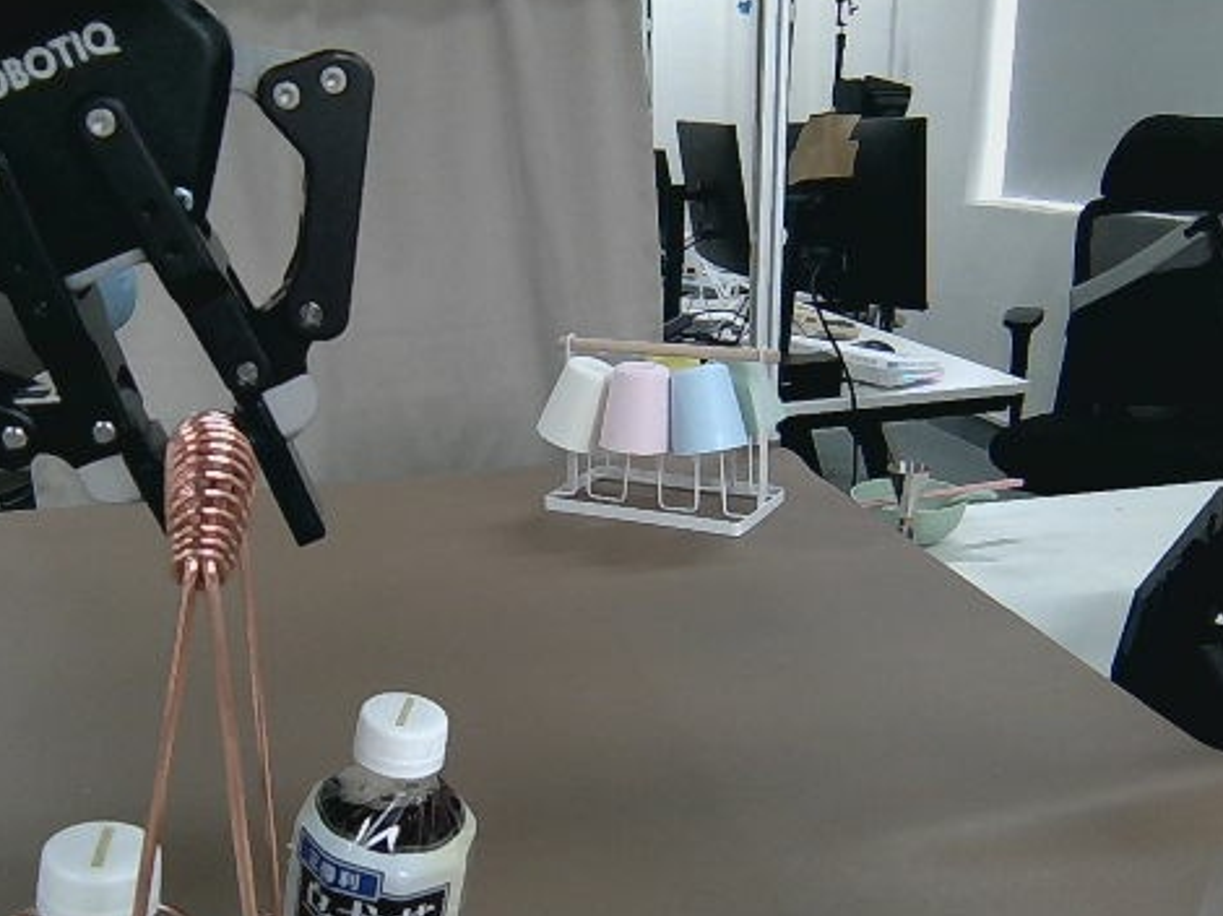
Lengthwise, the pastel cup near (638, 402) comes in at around 3.6 in.
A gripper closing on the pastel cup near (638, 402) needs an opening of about 2.4 in.
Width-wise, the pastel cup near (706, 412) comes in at 2.6 in.
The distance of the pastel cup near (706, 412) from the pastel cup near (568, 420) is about 5.8 in.
